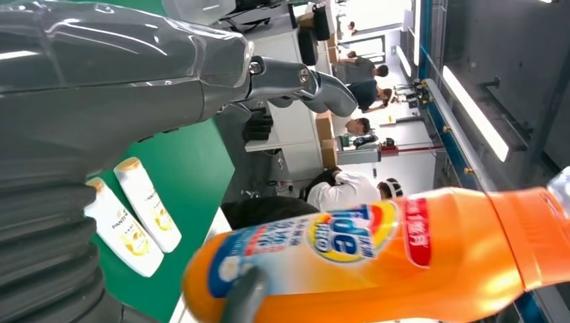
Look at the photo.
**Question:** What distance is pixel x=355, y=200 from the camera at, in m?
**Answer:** about 2.233 m

